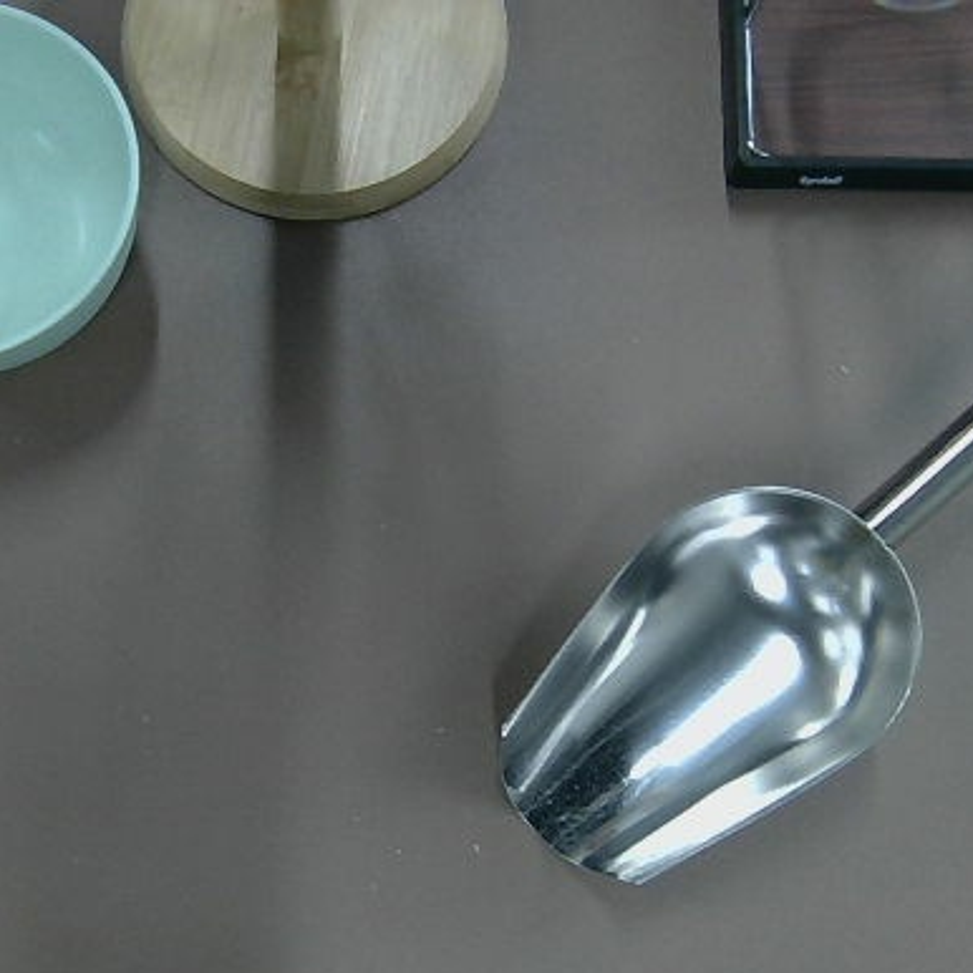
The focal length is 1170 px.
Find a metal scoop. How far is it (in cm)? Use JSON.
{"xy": [744, 656], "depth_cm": 39.8}
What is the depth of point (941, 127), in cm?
45.2
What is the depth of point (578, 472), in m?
0.44
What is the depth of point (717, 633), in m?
0.40
